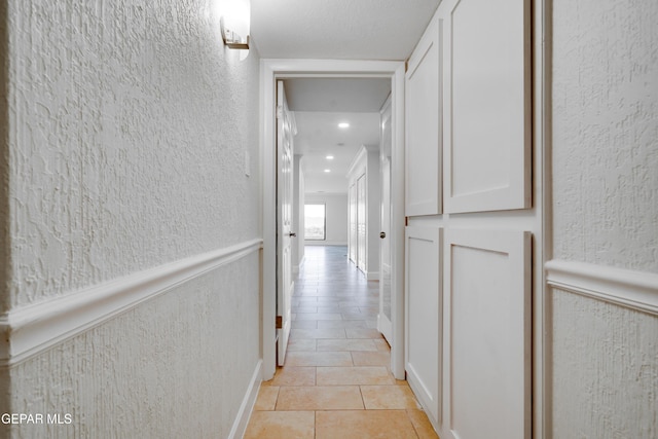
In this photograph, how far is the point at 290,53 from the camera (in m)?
2.20

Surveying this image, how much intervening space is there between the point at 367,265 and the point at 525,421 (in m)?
5.07

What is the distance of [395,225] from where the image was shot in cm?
232

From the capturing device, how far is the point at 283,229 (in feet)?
8.63

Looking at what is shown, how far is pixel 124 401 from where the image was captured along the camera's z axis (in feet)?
2.15

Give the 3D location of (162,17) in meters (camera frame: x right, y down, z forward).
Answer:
(-0.38, -0.46, 0.81)

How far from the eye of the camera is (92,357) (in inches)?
21.8

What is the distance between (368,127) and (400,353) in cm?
318

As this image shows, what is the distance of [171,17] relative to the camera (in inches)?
33.9

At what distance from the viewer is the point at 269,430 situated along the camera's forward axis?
174 cm

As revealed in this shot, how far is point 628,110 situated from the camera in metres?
0.68

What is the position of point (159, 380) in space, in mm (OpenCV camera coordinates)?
(-381, 363, 803)

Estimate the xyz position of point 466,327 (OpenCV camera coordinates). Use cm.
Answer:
(53, 41, 137)

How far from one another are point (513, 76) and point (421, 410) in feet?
5.56

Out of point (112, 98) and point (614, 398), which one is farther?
point (614, 398)

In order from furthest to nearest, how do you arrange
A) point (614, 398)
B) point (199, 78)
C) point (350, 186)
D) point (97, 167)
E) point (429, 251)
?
point (350, 186)
point (429, 251)
point (199, 78)
point (614, 398)
point (97, 167)

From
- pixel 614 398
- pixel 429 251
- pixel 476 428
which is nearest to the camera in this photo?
pixel 614 398

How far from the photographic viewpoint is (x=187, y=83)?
3.18 feet

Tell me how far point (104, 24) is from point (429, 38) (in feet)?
5.23

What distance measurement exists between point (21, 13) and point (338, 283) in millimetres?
5420

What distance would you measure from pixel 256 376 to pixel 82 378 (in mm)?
1683

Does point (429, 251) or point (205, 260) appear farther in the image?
point (429, 251)

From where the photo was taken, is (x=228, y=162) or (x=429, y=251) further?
(x=429, y=251)
